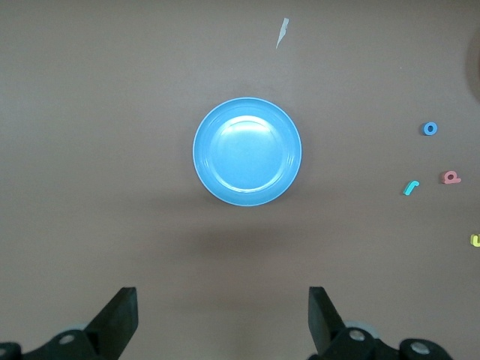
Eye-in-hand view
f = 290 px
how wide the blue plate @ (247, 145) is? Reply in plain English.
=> 19.7 cm, roughly.
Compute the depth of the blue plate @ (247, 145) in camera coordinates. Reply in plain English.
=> It's roughly 54.4 cm from the lens.
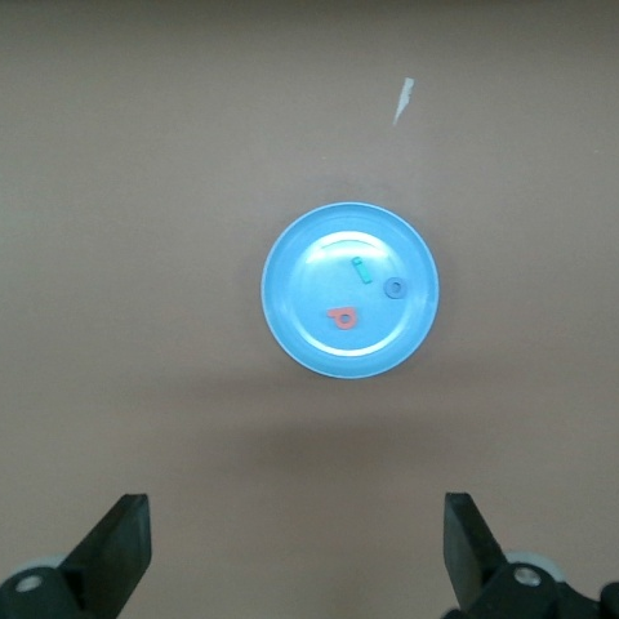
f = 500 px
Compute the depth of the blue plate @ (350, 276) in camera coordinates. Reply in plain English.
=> It's roughly 57.7 cm from the lens.
